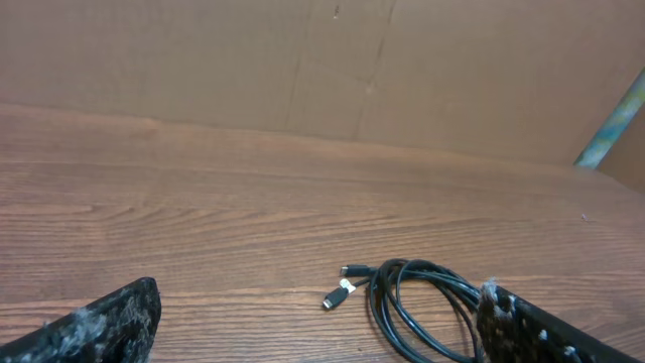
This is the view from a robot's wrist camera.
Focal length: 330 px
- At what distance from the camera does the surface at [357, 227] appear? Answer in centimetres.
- It's 42.1 centimetres away.
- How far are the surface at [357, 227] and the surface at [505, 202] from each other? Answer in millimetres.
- They're about 333 millimetres apart.
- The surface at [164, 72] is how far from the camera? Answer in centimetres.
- Close to 52.8 centimetres.
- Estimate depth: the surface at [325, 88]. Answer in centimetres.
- About 61.2 centimetres from the camera.
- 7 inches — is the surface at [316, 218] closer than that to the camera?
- No.
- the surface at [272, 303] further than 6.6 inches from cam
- Yes.
